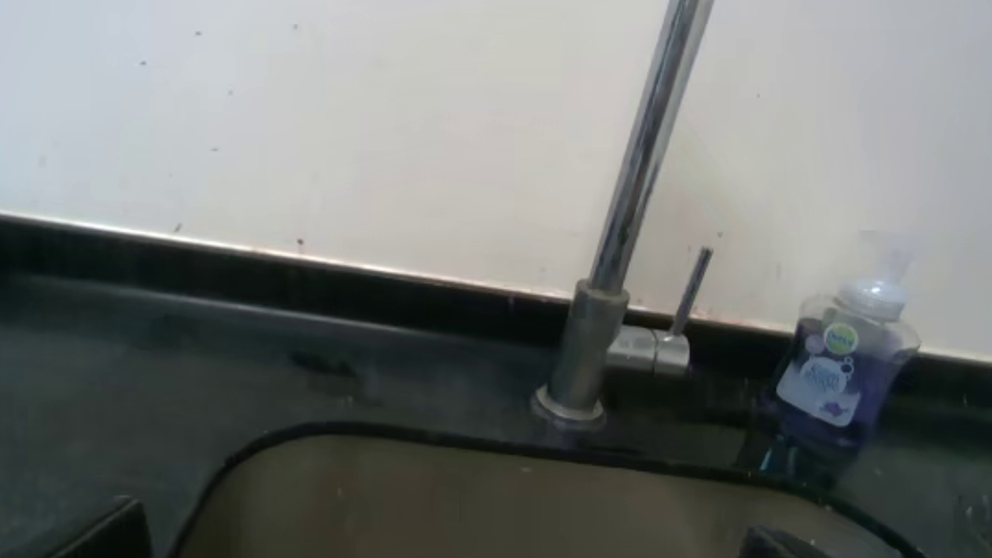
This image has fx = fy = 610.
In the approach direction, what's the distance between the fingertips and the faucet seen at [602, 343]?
285 mm.
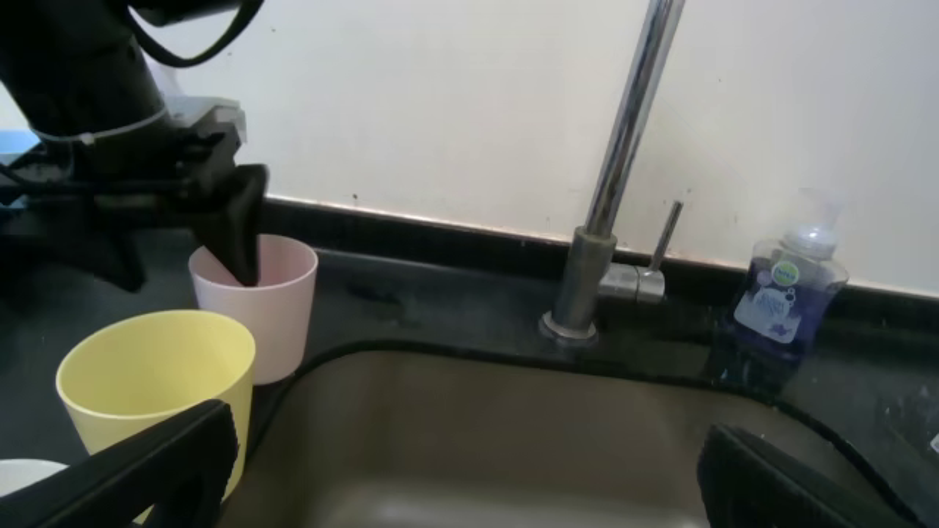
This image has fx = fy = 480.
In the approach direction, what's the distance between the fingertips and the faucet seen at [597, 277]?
285 mm.
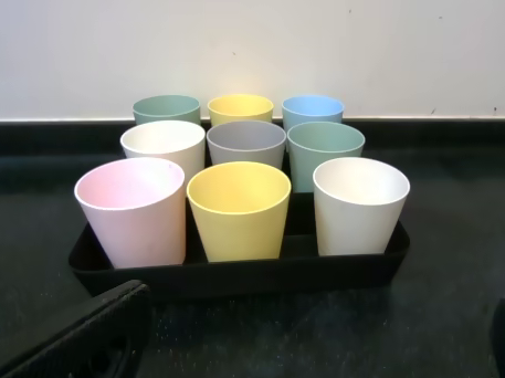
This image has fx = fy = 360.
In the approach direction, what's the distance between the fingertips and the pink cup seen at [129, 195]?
177 mm.
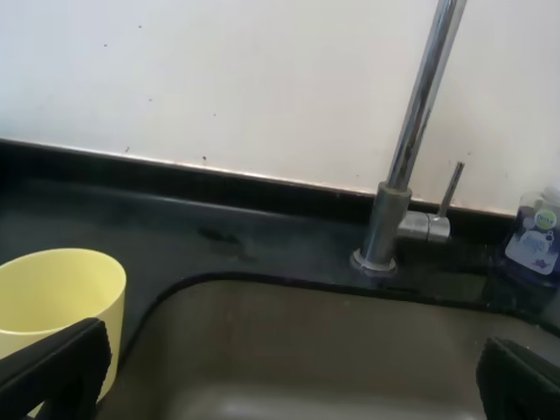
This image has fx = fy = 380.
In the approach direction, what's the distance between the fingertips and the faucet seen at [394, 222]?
285 mm.
